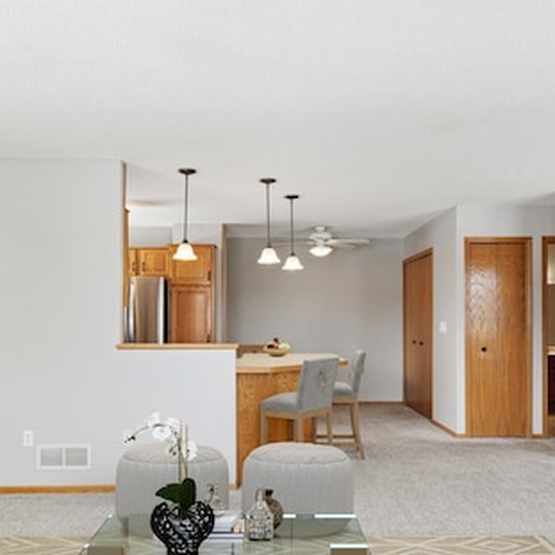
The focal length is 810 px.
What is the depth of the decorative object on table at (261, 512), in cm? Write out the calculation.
Edge pixels: (259, 489), (259, 541)
Physical size ~ 20.6 cm
Size in the image = 541 - 489 = 52 px
Distance from the camera = focal length * physical size / size in the image = 810 * 20.6 / 52 = 320.9 cm
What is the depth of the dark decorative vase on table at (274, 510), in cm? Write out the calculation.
Edge pixels: (267, 488), (279, 527)
Physical size ~ 16.9 cm
Size in the image = sqrt((279 - 267)**2 + (527 - 488)**2) = 41 px
Distance from the camera = focal length * physical size / size in the image = 810 * 16.9 / 41 = 333.9 cm
